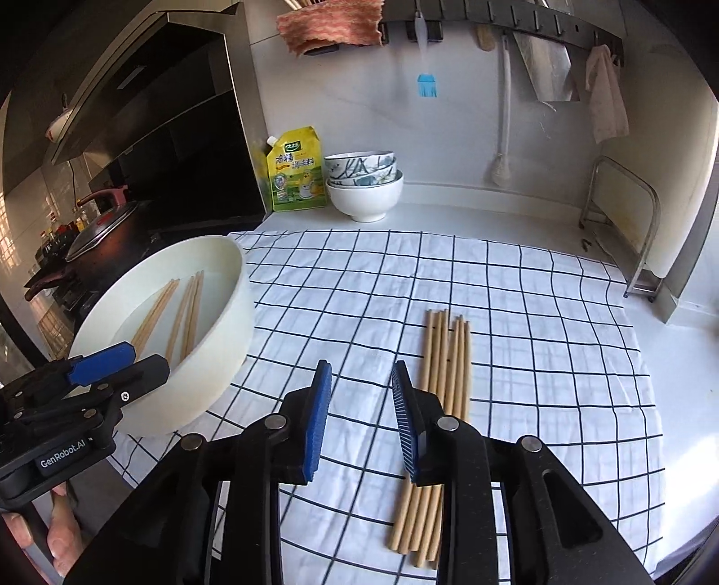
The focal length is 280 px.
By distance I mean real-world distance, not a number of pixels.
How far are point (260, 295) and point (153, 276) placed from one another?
0.199m

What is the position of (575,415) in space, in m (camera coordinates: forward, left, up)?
(0.183, -0.197, -0.100)

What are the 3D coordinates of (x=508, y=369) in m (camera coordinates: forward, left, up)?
(0.235, -0.141, -0.060)

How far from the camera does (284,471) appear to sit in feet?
0.204

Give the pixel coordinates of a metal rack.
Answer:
(629, 224)

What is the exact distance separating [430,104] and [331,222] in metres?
0.291

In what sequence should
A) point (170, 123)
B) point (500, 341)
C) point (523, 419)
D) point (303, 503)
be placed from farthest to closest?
point (170, 123)
point (500, 341)
point (523, 419)
point (303, 503)

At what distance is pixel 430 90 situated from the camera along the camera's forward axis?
1.048ft

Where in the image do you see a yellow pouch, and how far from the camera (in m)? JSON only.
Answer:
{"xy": [296, 171], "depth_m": 0.516}

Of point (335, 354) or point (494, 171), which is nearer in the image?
point (335, 354)

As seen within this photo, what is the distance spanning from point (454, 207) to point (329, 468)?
1.592ft

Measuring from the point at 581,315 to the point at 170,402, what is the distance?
44.5 cm

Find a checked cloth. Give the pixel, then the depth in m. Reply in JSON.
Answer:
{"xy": [539, 341], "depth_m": 0.249}

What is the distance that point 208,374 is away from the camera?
8.17 inches

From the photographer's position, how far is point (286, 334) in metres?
0.299

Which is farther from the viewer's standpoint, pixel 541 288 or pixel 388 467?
pixel 541 288

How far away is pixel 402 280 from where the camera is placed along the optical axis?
34.3 cm

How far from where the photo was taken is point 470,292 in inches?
12.43

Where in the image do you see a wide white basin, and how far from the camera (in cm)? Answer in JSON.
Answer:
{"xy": [234, 296], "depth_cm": 22.9}

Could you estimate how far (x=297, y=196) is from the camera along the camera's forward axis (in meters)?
0.537

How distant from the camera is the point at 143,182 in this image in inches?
21.68
